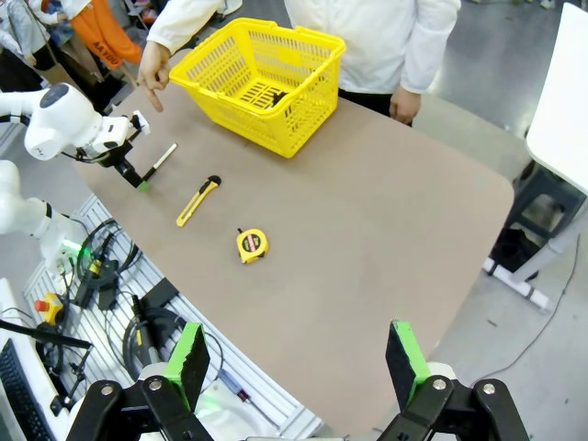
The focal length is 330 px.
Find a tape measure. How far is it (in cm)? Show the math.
Position in the image: (252, 241)
Endpoints: (252, 229), (252, 261)
Size in pixels = 261 − 229 = 32 px
Real size ≈ 6.4 cm
Depth = focal length × real size ÷ size in pixels = 330 × 6.4 ÷ 32 = 66.0 cm
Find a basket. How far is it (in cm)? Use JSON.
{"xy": [262, 78], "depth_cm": 86.8}
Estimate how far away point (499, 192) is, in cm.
60.2
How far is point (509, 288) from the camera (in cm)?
136.5
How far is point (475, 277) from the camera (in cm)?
54.7
